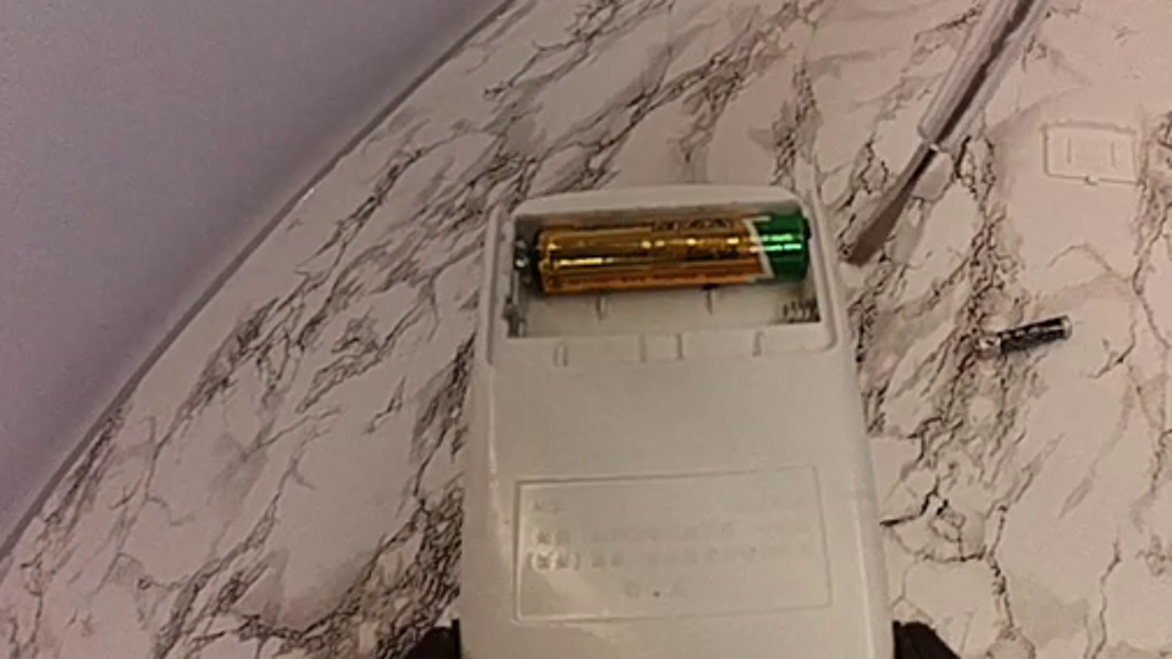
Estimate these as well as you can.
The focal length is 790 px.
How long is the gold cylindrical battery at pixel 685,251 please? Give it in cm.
4.2
